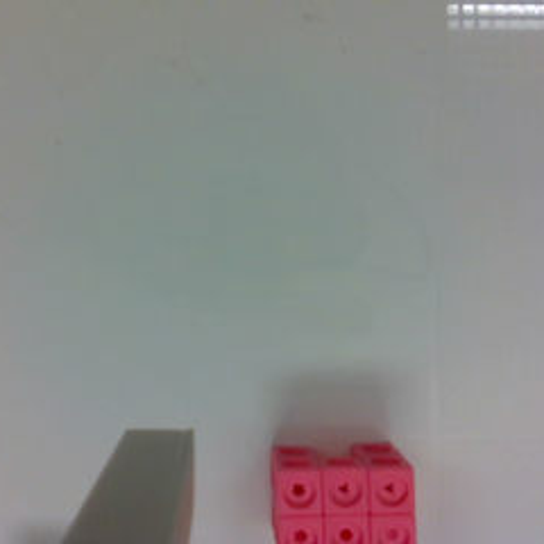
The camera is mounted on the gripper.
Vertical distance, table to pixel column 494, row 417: 0.00m
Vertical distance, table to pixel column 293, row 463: 0.03m
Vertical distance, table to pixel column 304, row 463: 0.03m
